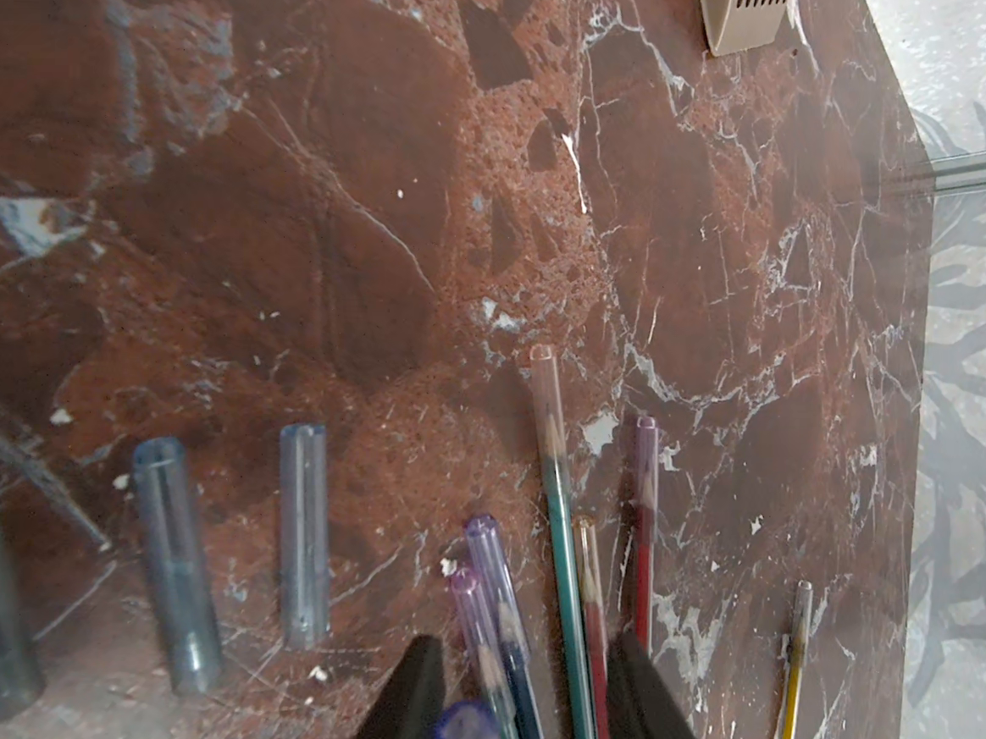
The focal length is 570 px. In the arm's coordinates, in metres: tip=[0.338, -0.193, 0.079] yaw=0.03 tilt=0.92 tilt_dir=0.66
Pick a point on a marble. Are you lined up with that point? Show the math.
Marble: pixel (198, 133)
Going straight down, the gripper lands at: (330, 563)
Error right in the picture ≈ -0.030 m
Error up in the picture ≈ 0.092 m
Picture right, in the arm's axes = (cos(yaw), sin(yaw)) = (cos(0.03), sin(0.03)) = (1.000, 0.030)
Picture up, in the arm's axes = (-sin(yaw), cos(yaw)) = (-0.030, 1.000)
Move = error right × picture right + error up × picture up = -0.030 × (1.000, 0.030) + 0.092 × (-0.030, 1.000) = (-0.033, 0.091) m
New position = tip + move = (0.338, -0.193) + (-0.033, 0.091) = (0.305, -0.102) m
Length of the move = √((-0.033)² + 0.091²) = 0.097 m
Lined up (within 0.02 m)? 0.097 ≥ 0.02, so no
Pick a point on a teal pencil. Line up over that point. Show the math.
Teal pencil: pixel (542, 358)
Going straight down, the gripper lands at: (330, 563)
Error right in the picture ≈ 0.069 m
Error up in the picture ≈ 0.047 m
Picture right, in the arm's axes = (cos(yaw), sin(yaw)) = (cos(0.03), sin(0.03)) = (1.000, 0.030)
Picture up, in the arm's axes = (-sin(yaw), cos(yaw)) = (-0.030, 1.000)
Move = error right × picture right + error up × picture up = 0.069 × (1.000, 0.030) + 0.047 × (-0.030, 1.000) = (0.068, 0.049) m
New position = tip + move = (0.338, -0.193) + (0.068, 0.049) = (0.406, -0.144) m
Length of the move = √(0.068² + 0.049²) = 0.084 m
Lined up to begin with (within 0.02 m)? 0.084 ≥ 0.02, so no
